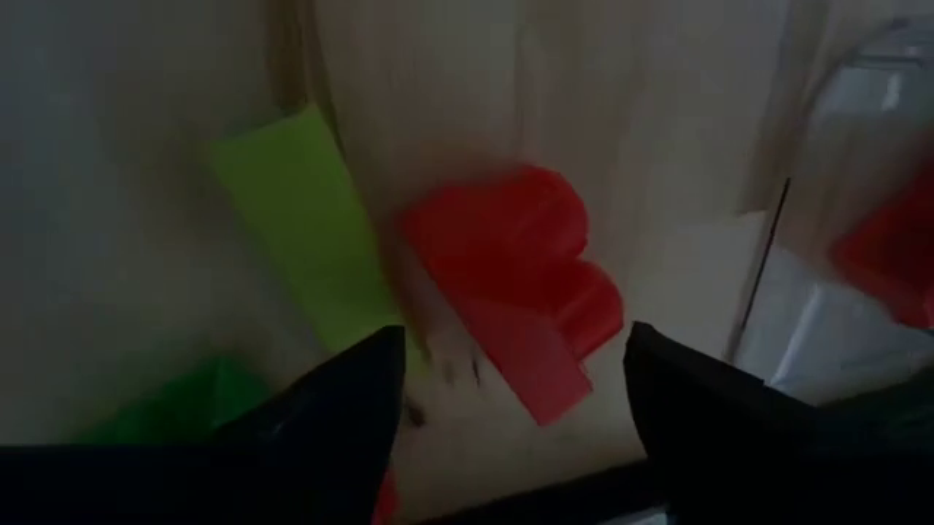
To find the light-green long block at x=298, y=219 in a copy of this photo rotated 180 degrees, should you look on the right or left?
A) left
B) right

B)

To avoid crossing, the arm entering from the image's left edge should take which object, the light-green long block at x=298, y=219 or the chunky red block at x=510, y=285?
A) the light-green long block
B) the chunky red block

A)

